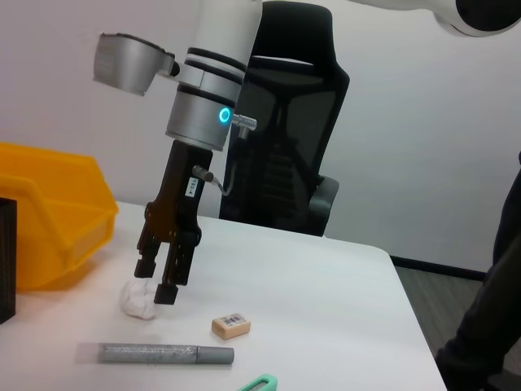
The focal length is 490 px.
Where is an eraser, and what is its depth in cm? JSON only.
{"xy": [230, 326], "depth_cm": 46.5}
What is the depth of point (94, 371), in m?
0.40
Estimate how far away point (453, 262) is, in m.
2.88
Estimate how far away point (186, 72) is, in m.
0.45
